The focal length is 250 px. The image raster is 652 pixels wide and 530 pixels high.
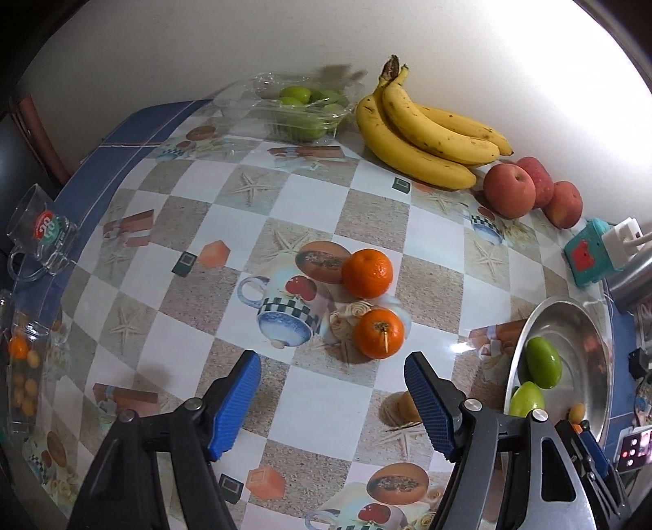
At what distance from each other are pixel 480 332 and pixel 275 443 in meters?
0.20

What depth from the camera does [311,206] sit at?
242 millimetres

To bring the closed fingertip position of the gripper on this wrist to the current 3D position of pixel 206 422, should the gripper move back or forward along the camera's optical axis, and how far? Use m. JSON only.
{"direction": "back", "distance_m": 0.064}

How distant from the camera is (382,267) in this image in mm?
186

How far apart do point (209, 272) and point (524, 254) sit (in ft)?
1.17

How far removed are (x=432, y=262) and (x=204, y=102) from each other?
49.3 centimetres

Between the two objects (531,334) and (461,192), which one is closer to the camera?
(531,334)

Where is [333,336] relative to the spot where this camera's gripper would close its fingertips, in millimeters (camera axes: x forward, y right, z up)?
(66, 3, -5)

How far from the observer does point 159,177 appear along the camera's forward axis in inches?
9.71

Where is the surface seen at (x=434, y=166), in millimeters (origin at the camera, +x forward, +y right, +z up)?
(247, 120, 139)

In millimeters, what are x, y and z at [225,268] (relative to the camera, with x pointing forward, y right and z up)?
(213, -94, 17)

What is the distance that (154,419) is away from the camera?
63mm

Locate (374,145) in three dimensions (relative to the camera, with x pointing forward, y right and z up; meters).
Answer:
(0.258, 0.052, 0.166)

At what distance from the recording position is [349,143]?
0.965ft

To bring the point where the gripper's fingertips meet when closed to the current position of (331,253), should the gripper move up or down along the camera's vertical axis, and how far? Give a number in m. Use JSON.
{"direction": "up", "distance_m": 0.065}

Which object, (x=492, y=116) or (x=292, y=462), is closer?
(x=292, y=462)

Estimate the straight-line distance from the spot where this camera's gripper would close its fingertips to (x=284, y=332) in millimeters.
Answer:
74

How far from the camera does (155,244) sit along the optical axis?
0.22m

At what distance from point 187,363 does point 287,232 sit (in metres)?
0.15

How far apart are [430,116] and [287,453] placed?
0.38 metres

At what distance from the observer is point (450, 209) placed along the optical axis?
0.25 m

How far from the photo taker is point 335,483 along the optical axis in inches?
5.88

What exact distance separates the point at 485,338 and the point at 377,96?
0.30m

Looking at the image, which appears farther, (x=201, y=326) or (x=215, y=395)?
(x=201, y=326)

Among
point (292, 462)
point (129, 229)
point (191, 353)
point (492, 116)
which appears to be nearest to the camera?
point (292, 462)

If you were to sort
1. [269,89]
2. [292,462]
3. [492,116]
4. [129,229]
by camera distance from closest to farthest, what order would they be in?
[292,462] < [129,229] < [492,116] < [269,89]

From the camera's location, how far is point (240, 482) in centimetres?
14.2
